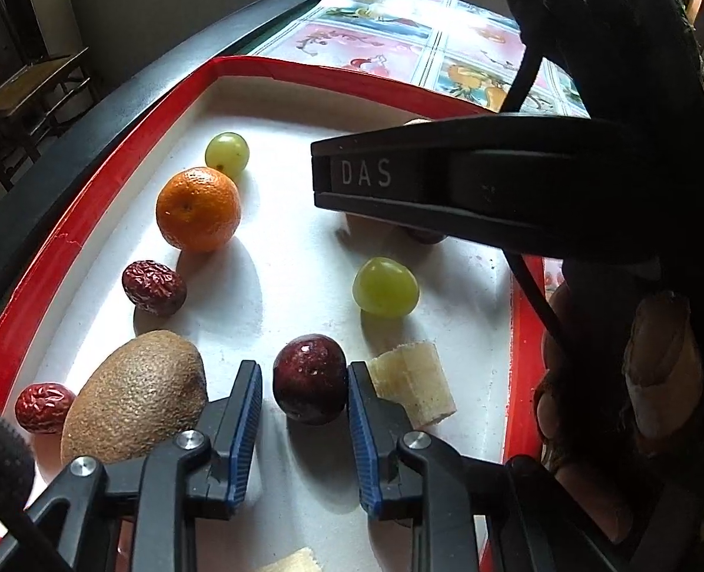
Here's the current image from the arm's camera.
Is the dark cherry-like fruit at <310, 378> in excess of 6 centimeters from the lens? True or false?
true
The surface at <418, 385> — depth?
about 11.0 centimeters
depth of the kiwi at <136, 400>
about 8.3 centimeters
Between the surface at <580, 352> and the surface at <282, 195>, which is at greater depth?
the surface at <282, 195>
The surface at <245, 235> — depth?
about 16.0 centimeters
